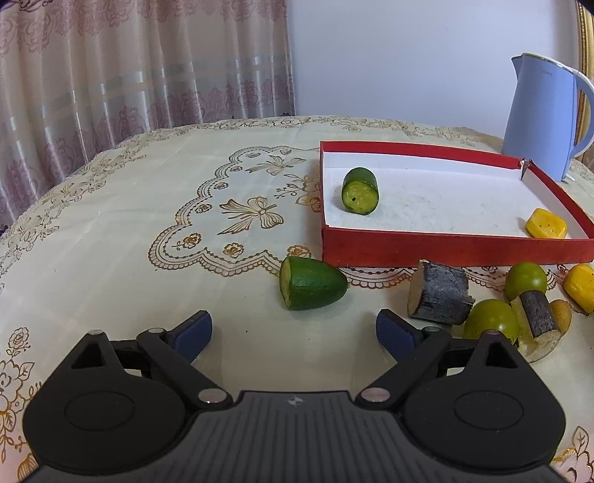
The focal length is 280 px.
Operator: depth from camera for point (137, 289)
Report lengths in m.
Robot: Around 0.188 m.
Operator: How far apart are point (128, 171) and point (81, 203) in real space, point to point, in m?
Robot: approx 0.106 m
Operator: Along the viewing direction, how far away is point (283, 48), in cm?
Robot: That's 106.3 cm.
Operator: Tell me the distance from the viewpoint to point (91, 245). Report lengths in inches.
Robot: The camera is 9.3 in from point (91, 245).
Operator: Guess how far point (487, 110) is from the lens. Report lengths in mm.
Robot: Depth: 836 mm.
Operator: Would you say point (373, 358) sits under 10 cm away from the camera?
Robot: no
